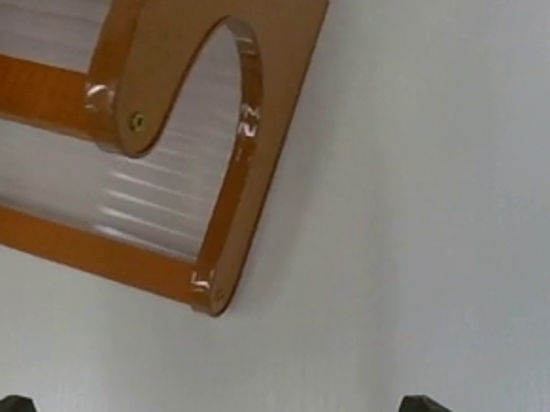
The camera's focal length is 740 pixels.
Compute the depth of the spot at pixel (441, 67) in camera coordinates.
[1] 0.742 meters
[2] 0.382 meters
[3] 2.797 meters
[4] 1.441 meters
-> 2
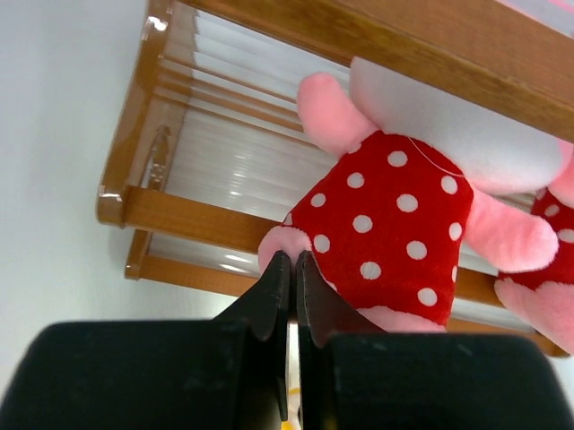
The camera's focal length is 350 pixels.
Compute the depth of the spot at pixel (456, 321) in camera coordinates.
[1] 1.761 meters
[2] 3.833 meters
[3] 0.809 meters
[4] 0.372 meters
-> 4
